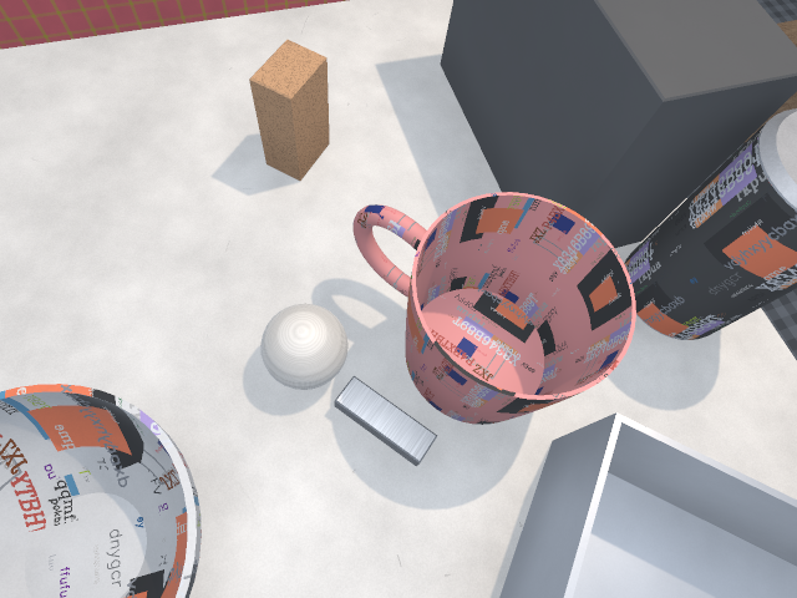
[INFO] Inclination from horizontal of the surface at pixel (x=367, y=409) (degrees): 0°
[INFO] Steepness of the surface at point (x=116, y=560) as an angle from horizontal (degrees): 0°
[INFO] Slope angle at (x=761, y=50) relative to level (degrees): 0°
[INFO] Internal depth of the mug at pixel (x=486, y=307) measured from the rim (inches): 3.2 inches
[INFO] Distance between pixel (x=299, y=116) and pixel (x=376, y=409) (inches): 6.4 inches
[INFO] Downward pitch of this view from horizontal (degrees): 65°
